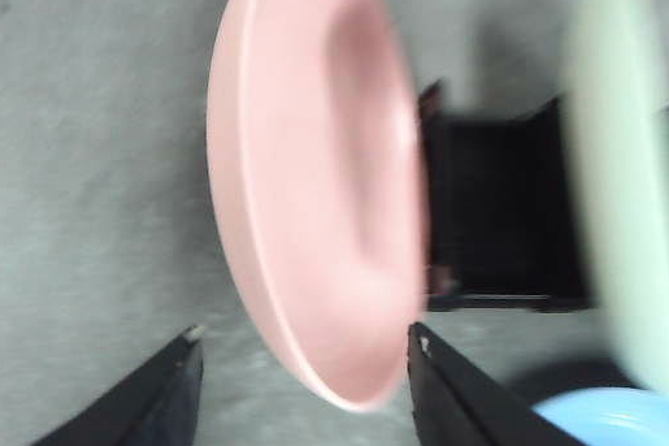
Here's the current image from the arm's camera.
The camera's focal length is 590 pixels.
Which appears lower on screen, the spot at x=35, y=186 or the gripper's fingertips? the gripper's fingertips
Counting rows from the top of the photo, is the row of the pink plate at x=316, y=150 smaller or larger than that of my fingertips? smaller
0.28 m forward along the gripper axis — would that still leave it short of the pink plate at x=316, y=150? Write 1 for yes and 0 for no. 0
